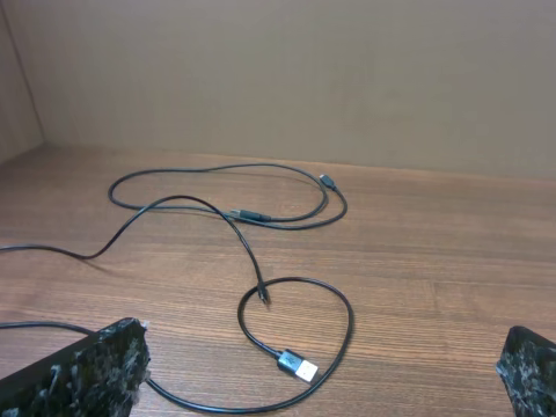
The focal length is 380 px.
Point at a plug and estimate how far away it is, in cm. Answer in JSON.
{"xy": [297, 366], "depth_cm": 28.2}
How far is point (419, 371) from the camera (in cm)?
28.6
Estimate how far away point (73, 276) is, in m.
0.355
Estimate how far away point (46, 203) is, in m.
0.468
